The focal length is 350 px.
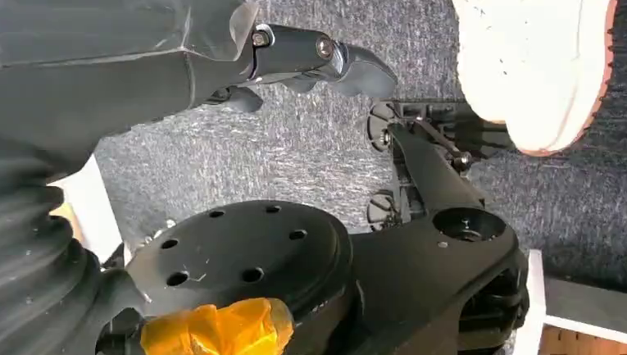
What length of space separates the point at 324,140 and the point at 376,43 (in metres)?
0.181

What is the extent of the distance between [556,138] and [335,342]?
0.305 m

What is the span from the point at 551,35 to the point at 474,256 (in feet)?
0.719

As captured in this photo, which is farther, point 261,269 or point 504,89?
point 504,89

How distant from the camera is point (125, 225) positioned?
1.130m

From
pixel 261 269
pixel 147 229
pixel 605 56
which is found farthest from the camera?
pixel 147 229

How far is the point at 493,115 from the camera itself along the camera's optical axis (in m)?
0.389

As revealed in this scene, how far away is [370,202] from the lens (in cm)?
60.1

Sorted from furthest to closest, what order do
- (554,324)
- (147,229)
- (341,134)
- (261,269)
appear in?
(147,229), (341,134), (554,324), (261,269)

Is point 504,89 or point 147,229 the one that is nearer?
point 504,89

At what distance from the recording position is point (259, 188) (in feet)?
2.424

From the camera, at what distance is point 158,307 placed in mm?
123

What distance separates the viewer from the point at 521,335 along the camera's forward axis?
17.60 inches

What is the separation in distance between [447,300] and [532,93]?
0.249 metres

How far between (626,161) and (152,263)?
19.51 inches

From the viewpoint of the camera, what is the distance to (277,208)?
176mm

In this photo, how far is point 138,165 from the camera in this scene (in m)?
0.969

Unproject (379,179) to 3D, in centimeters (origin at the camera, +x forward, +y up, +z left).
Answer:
(57.7, -0.3, -10.6)

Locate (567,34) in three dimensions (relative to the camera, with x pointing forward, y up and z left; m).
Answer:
(0.290, 0.118, -0.209)

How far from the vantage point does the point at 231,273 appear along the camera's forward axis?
133mm

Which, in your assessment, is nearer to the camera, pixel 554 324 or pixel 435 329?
pixel 435 329

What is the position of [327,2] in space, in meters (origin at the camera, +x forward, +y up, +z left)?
(0.520, 0.261, -0.020)

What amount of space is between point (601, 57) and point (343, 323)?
0.317 meters
